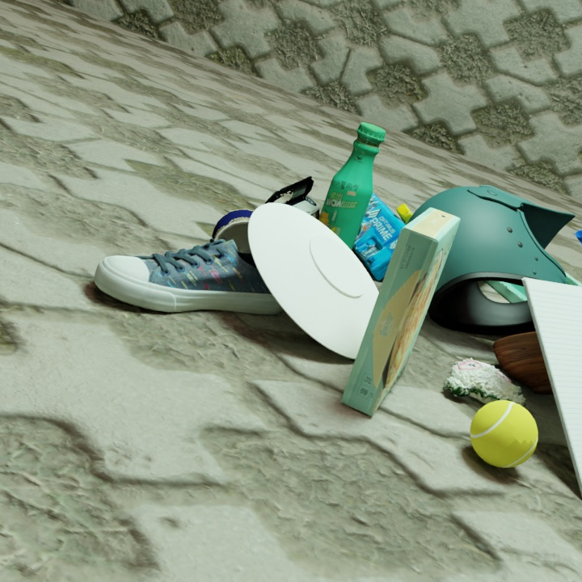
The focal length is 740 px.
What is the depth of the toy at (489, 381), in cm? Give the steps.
Edge pixels: (444, 382), (525, 403)
Real size ≈ 9.9 cm
Size in the image = √((525 − 444)² + (403 − 382)²) = 84 px
Depth = focal length × real size ÷ size in the image = 740 × 9.9 ÷ 84 = 87.2 cm
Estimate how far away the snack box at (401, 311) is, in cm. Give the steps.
Edge pixels: (438, 209), (362, 412)
Real size ≈ 22.7 cm
Size in the image = √((438 − 362)² + (412 − 209)²) = 217 px
Depth = focal length × real size ÷ size in the image = 740 × 22.7 ÷ 217 = 77.4 cm
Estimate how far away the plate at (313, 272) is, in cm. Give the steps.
Edge pixels: (252, 213), (366, 329)
Real size ≈ 19.5 cm
Size in the image = √((366 − 252)² + (329 − 213)²) = 163 px
Depth = focal length × real size ÷ size in the image = 740 × 19.5 ÷ 163 = 88.5 cm
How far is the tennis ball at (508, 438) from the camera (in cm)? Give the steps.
Edge pixels: (469, 434), (538, 433)
Real size ≈ 6.7 cm
Size in the image = √((538 − 469)² + (434 − 433)²) = 69 px
Depth = focal length × real size ÷ size in the image = 740 × 6.7 ÷ 69 = 71.9 cm
